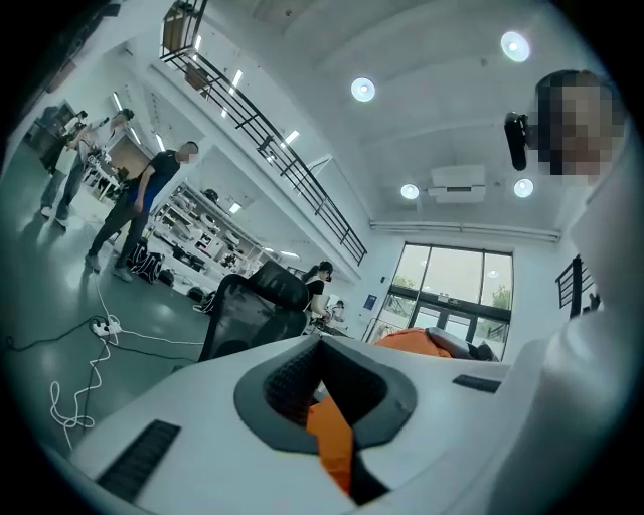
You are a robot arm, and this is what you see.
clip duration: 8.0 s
Depth estimate for the spot at <252, 316>, please. Roughly is fine. Write numbers in words.
sixty-four centimetres
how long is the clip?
The clip is 8.0 s long.
Compare the depth of the spot at <407, 284> and the spot at <200, 243>; which is closer to the camera?
the spot at <407, 284>
Which is nearer in depth, the spot at <181, 236> or the spot at <450, 239>?
the spot at <181, 236>
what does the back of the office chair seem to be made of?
It looks like black mesh on a plastic frame.
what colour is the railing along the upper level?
black
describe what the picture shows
A fisheye view of a bright, high-ceilinged workspace with several people, an office chair, cables on the floor, an upper-level railing and big glass doors at the back.
Note to self: check how much farther the spot at <235, 161> is from the camera than the spot at <294, 310>. Roughly is fine. Write numbers in words.
one hundred forty-one centimetres
